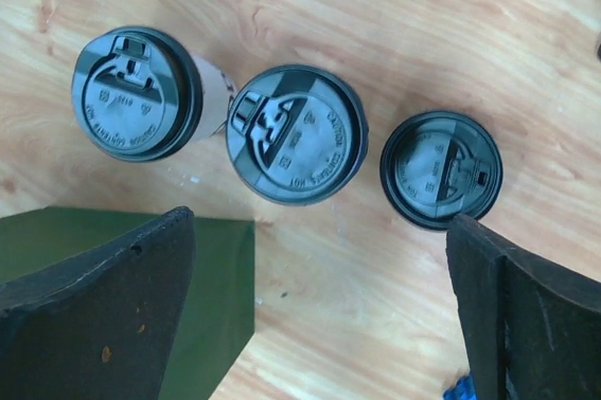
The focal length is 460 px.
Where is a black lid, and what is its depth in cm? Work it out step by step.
Pixel: (440, 161)
Opposite edges: (384, 187), (498, 150)
Apparent size = √((498 - 384)² + (187 - 150)²) = 120 px
Actual size ≈ 9.1 cm
Distance from the camera = focal length × actual size / apparent size = 460 × 9.1 / 120 = 34.9 cm
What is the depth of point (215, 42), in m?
0.40
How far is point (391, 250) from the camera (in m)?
0.39
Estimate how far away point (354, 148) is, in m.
0.27
